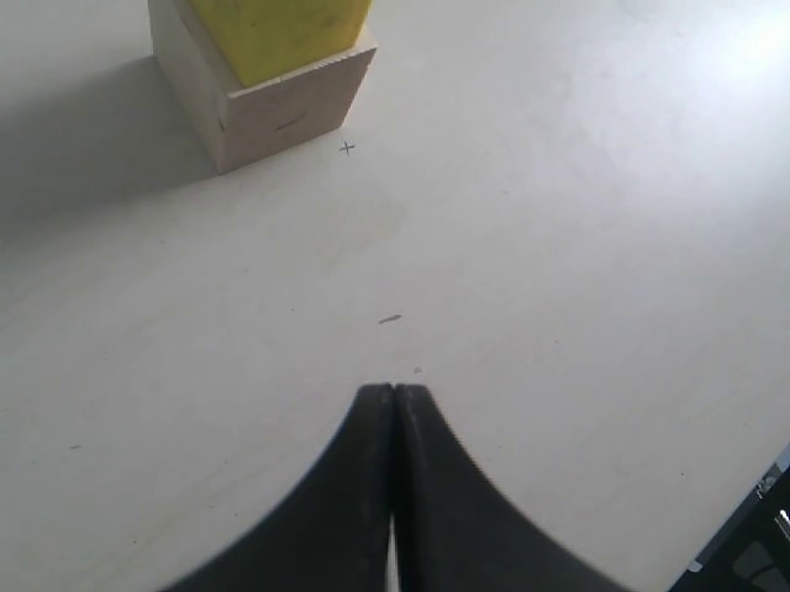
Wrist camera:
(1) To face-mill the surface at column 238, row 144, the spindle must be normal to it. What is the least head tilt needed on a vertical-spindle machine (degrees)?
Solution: ~89 degrees
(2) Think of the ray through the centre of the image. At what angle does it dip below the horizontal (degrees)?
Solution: ~68 degrees
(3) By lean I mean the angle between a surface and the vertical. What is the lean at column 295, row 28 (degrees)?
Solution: ~0 degrees
